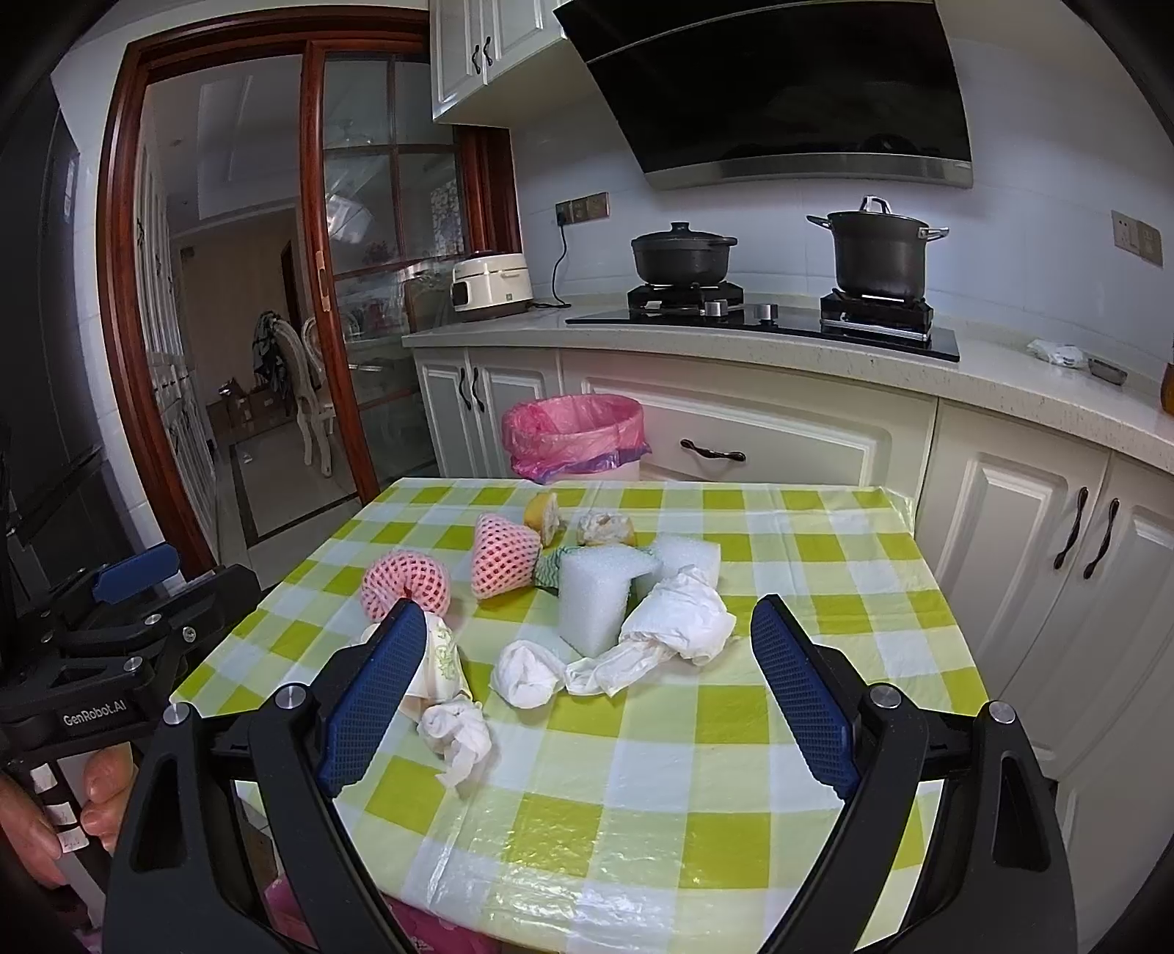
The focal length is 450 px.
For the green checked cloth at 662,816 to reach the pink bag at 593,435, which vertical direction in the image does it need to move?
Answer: up
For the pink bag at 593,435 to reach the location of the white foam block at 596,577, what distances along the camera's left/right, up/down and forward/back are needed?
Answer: right 0.1 centimeters, down 14.9 centimeters, back 33.9 centimeters
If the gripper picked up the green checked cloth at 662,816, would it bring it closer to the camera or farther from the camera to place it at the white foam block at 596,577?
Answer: farther
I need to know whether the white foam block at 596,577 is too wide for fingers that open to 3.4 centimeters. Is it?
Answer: yes
